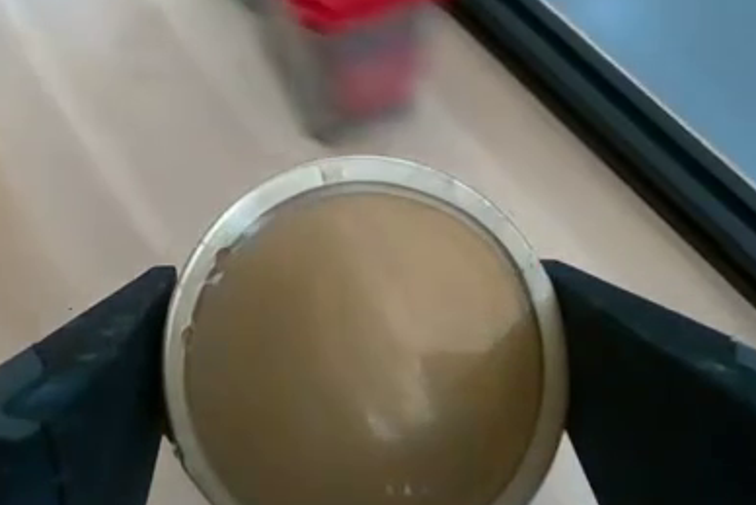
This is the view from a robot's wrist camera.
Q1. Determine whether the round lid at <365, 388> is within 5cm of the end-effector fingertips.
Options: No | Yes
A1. Yes

